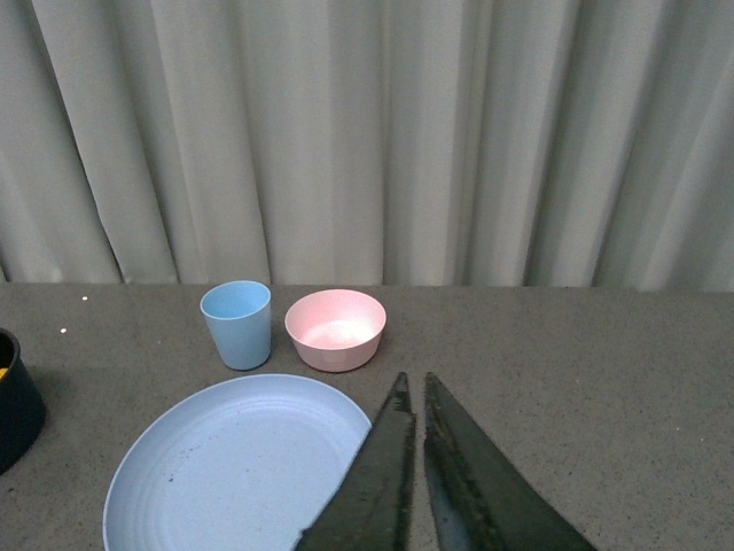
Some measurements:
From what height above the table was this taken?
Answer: It's 36 centimeters up.
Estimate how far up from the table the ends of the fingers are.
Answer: The drop is 29 centimeters.
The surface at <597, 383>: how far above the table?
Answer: Its height is 0 centimeters.
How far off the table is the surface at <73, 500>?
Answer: Its height is 0 centimeters.
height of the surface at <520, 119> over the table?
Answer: Its height is 24 centimeters.
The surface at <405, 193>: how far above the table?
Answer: It's 14 centimeters up.
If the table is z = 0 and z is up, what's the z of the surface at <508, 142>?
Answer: It's 21 centimeters up.
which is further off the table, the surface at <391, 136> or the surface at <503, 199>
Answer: It's the surface at <391, 136>.
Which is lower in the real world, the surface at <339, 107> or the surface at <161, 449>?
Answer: It's the surface at <161, 449>.
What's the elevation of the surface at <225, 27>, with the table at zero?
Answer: It's 35 centimeters up.
